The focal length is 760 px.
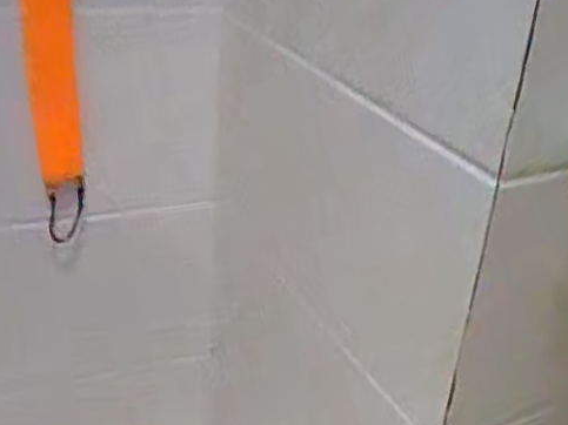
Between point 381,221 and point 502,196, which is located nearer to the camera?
point 502,196

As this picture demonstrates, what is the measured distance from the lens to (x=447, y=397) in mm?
734

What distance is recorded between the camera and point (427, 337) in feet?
2.340

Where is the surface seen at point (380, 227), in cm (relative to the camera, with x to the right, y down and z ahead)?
(9.0, 1.4, 69.4)

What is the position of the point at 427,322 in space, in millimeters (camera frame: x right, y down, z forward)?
(136, 104, 705)

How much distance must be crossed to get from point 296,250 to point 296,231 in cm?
2.0

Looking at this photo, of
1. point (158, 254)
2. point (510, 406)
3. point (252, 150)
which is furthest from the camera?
point (510, 406)

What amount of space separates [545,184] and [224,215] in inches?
10.67

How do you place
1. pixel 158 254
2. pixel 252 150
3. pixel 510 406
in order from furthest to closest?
pixel 510 406 → pixel 158 254 → pixel 252 150

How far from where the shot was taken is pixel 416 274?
0.694m

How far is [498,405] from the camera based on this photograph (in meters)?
0.725

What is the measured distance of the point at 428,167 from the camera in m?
0.655

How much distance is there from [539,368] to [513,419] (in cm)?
7.3

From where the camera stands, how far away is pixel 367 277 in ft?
2.270

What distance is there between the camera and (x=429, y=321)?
704 millimetres

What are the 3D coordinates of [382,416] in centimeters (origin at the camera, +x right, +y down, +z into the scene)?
(10.0, 20.6, 75.2)

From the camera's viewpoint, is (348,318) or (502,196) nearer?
(502,196)

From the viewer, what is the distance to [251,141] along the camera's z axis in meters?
0.570

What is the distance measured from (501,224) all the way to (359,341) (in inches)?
7.13

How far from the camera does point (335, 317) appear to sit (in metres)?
0.715

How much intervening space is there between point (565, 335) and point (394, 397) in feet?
0.582

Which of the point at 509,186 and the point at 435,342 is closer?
the point at 509,186

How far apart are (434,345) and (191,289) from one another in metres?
0.237
